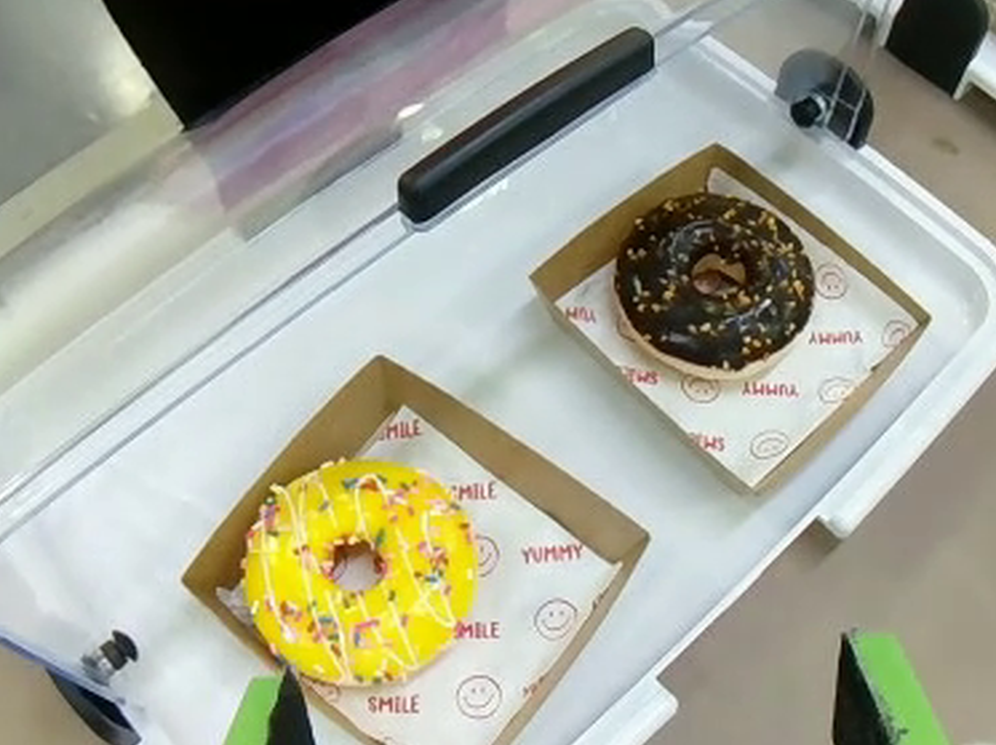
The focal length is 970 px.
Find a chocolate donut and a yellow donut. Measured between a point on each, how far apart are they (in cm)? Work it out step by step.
Chocolate donut: pixel (711, 273), depth ≈ 43.8 cm
Yellow donut: pixel (337, 634), depth ≈ 35.2 cm
Offset across the image ≈ 21.2 cm
Depth offset = 43.8 - 35.2 = 8.6 cm
Distance = sqrt(offset across the image^2 + depth offset^2) = sqrt(21.2^2 + 8.6^2) = 22.9 cm
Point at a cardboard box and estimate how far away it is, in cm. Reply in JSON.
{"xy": [383, 385], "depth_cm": 41.2}
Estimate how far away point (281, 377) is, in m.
0.438
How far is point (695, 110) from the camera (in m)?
0.521
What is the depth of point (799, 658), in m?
0.388
